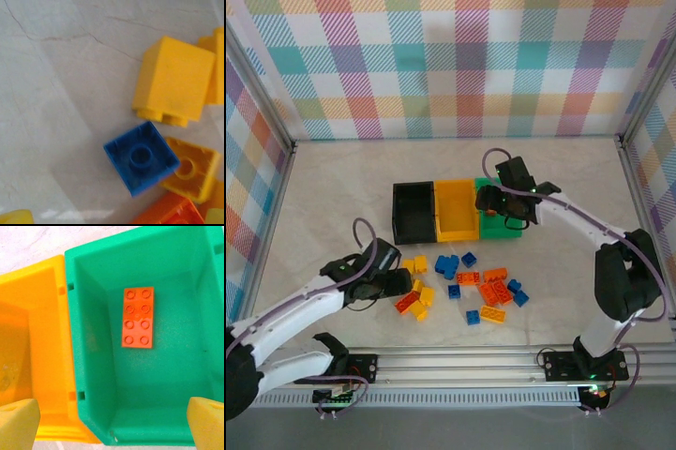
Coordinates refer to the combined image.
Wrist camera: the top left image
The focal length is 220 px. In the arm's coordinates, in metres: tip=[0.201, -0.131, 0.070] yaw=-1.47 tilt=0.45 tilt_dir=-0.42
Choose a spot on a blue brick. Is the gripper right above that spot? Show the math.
Blue brick: pixel (141, 156)
Spot straight below the gripper: (98, 185)
Gap right in the image ≈ 0.022 m
Gap up in the image ≈ 0.021 m
Image right, in the arm's axes = (cos(yaw), sin(yaw)) = (cos(-1.47), sin(-1.47)) = (0.101, -0.995)
Image up, in the arm's axes = (-sin(yaw), cos(yaw)) = (0.995, 0.101)
Move = gap right × image right + gap up × image up = 0.022 × (0.101, -0.995) + 0.021 × (0.995, 0.101) = (0.023, -0.020) m
New position = tip + move = (0.201, -0.131) + (0.023, -0.020) = (0.224, -0.151) m
Distance to move = √(0.023² + (-0.020)²) = 0.030 m
Lined up (within 0.02 m)? 0.030 ≥ 0.02, so no
